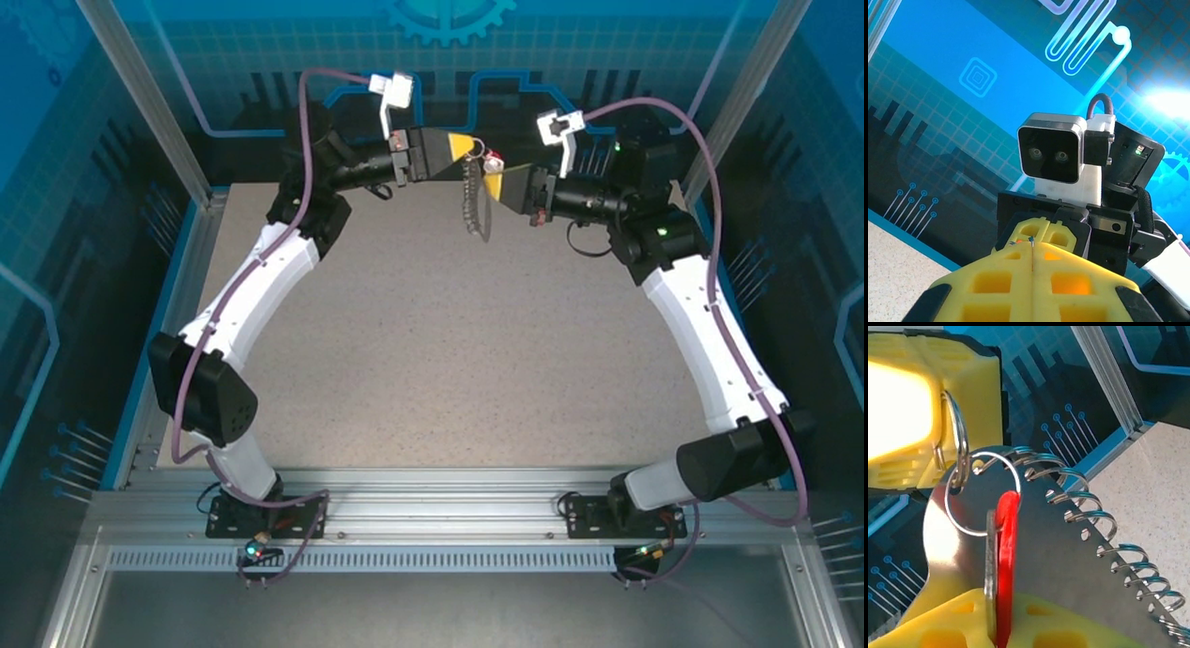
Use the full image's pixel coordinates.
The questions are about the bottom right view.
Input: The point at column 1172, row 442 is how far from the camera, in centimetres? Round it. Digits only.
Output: 80
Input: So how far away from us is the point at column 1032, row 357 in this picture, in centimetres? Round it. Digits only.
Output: 79
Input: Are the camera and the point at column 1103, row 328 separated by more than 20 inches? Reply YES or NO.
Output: YES
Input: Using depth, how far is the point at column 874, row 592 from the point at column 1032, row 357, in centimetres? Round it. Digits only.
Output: 63
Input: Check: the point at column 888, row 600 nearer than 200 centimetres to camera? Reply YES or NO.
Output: YES
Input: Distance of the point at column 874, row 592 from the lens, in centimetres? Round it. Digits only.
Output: 81
